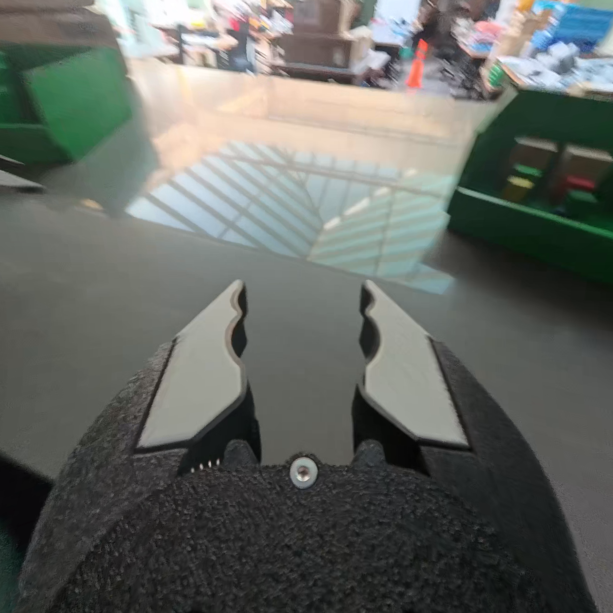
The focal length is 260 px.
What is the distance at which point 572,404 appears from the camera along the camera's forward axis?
18.4cm

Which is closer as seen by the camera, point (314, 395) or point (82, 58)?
point (314, 395)

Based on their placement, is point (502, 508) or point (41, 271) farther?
point (41, 271)

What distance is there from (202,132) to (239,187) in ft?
0.79

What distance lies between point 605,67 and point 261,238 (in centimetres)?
295.9

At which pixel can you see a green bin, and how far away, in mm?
[530,212], 251 mm

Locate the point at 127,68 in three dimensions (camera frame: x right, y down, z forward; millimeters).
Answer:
(-526, -700, 756)

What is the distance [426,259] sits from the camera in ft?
0.93

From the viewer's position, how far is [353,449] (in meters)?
0.16

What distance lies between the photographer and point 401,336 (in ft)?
0.31

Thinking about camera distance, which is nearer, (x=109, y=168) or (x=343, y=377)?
(x=343, y=377)

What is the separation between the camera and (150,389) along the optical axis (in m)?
0.07

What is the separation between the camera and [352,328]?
8.68 inches

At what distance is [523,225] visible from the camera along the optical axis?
0.26 metres

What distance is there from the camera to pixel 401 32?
15.277ft

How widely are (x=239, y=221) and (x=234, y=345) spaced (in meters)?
0.26

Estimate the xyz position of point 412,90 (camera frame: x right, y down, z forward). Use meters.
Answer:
(2.047, -4.170, 4.958)

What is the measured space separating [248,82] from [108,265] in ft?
2.78
